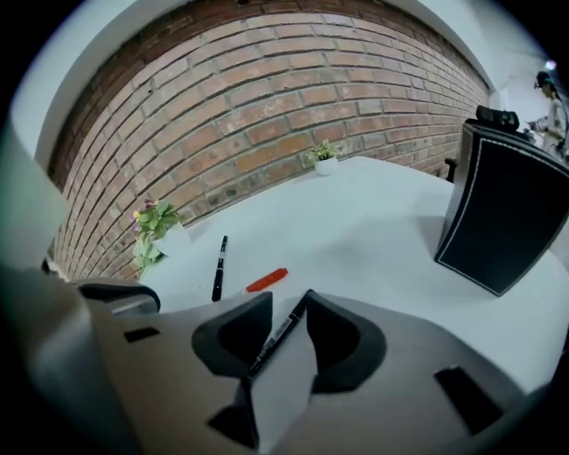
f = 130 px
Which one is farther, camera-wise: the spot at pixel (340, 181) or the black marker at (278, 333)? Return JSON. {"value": "spot at pixel (340, 181)"}
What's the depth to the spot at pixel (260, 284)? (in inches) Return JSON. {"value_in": 6}
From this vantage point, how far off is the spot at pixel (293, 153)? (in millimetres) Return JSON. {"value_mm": 371}
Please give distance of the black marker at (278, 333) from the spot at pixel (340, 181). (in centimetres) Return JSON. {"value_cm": 30}
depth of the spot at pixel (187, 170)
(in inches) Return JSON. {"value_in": 12}
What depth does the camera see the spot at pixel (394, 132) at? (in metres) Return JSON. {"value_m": 0.39}
